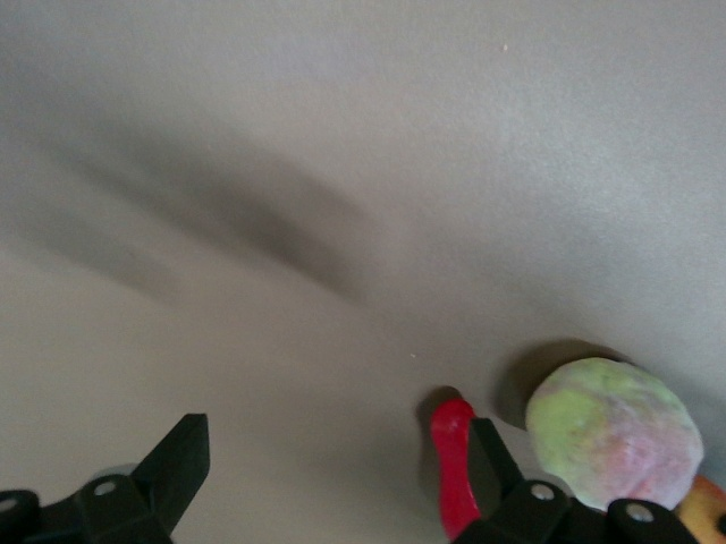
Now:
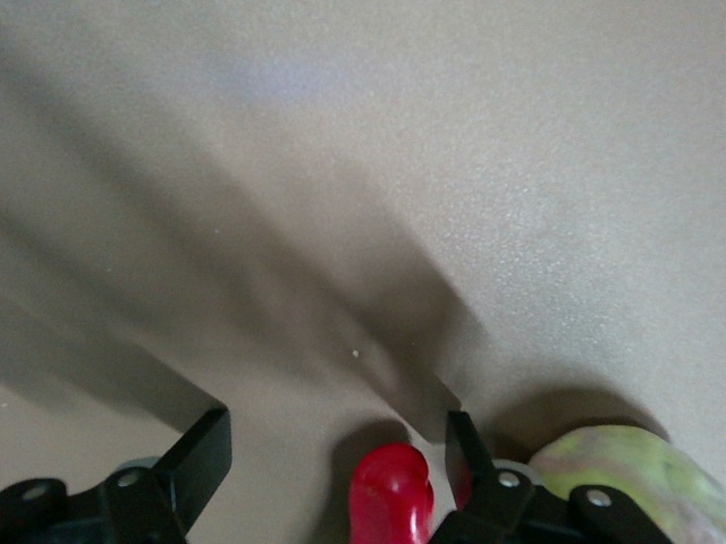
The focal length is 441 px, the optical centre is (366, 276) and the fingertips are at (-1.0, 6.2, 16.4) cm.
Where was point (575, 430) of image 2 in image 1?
[558, 367]
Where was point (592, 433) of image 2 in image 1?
[568, 366]
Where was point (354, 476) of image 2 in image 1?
[432, 422]
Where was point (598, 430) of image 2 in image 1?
[572, 364]
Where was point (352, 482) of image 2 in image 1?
[431, 426]
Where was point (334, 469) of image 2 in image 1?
[420, 421]
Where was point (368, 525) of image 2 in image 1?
[446, 448]
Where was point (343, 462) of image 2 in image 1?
[424, 416]
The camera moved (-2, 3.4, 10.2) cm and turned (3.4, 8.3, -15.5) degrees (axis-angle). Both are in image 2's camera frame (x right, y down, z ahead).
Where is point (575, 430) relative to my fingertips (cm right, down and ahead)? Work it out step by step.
In image 1: (558, 367)
Lens distortion: small
With the camera's turn undone = (558, 367) rotated by (-3.4, -8.3, 15.5) degrees = (456, 428)
Parallax in x = 456 - 575 = -119 px
Pixels from centre = 456 - 366 = 90 px
Depth = (focal length × move right - pixels from centre × move ahead) / parallax = (441 × (-2) - 90 × 10.2) / (-119) = (-882 - 918) / (-119) = -1800 / (-119) = 15.1 cm
Right of the camera = (x - centre x) × depth / focal length = (575 - 366) × 15.1 / 441 = 7.2 cm
Down from the camera = (y - centre y) × depth / focal length = (430 - 276) × 15.1 / 441 = 5.3 cm
Offset = (right, down, depth) - fingertips = (7.2, 5.3, 15.1) - (-1.0, 6.2, 16.4) = (8.2, -0.9, -1.3) cm
Between the fingers? no
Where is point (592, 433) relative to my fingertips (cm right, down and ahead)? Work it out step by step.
In image 1: (568, 366)
Lens distortion: small
With the camera's turn undone = (568, 366) rotated by (-3.4, -8.3, 15.5) degrees = (465, 429)
Parallax in x = 465 - 592 = -127 px
Pixels from centre = 465 - 366 = 99 px
Depth = (focal length × move right - pixels from centre × move ahead) / parallax = (441 × (-2) - 99 × 10.2) / (-127) = (-882 - 1009.8) / (-127) = -1891.8 / (-127) = 14.9 cm
Right of the camera = (x - centre x) × depth / focal length = (592 - 366) × 14.9 / 441 = 7.6 cm
Down from the camera = (y - centre y) × depth / focal length = (433 - 276) × 14.9 / 441 = 5.3 cm
Offset = (right, down, depth) - fingertips = (7.6, 5.3, 14.9) - (-1.0, 6.2, 16.4) = (8.6, -0.9, -1.5) cm
Between the fingers? no
